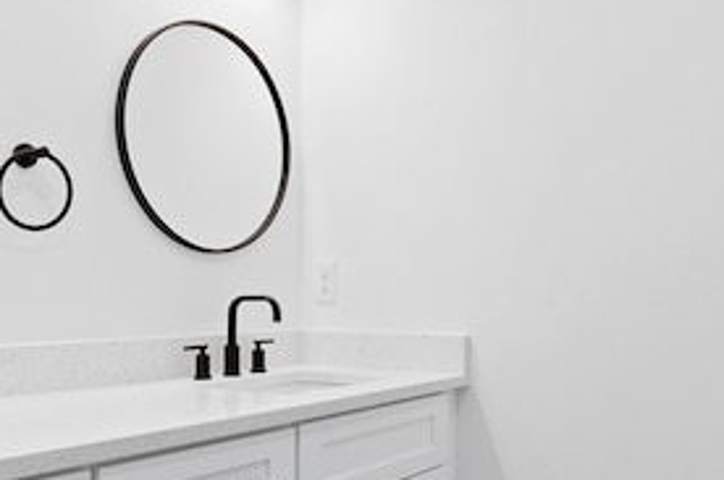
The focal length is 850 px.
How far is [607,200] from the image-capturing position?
1.96 m

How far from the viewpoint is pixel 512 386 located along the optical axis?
2.05 metres

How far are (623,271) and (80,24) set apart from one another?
4.34 ft

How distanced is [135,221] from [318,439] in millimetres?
746

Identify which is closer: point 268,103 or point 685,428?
point 685,428

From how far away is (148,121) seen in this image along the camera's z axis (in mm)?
2051

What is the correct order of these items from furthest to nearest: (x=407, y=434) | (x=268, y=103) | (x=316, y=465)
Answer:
(x=268, y=103), (x=407, y=434), (x=316, y=465)

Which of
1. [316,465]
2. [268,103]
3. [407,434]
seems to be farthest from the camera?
[268,103]

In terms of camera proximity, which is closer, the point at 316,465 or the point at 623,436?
the point at 316,465

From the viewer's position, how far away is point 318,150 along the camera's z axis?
8.03 feet

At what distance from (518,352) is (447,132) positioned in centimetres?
59

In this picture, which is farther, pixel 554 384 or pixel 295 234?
pixel 295 234

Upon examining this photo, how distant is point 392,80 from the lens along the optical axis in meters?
2.32

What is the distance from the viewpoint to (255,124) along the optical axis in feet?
7.70

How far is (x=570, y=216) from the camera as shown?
2000 millimetres

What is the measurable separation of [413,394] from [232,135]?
0.87m

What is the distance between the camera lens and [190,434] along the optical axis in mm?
1273

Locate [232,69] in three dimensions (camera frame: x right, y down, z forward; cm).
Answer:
(-35, -44, 229)

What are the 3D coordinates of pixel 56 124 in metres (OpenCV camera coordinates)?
(-0.66, -0.24, 1.83)

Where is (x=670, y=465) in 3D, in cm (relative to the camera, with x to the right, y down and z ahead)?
(67, 50, 183)

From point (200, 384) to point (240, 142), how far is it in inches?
27.3

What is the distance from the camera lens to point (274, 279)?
236 centimetres

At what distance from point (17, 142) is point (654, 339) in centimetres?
142
